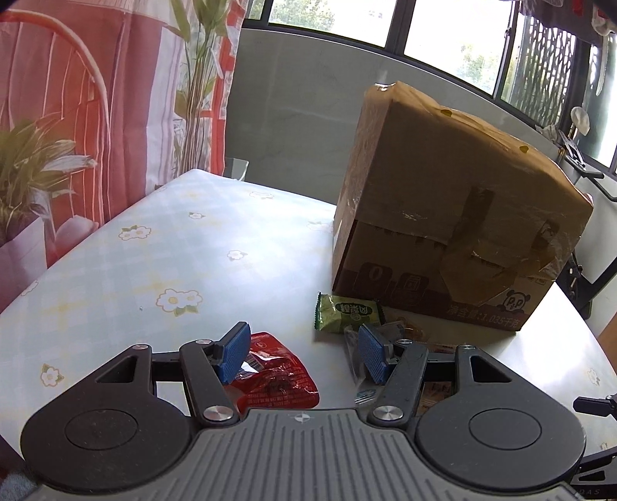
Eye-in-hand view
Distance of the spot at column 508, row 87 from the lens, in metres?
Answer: 1.28 m
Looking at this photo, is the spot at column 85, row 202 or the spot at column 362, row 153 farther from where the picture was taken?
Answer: the spot at column 85, row 202
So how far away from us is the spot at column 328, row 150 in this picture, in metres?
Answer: 1.46 m
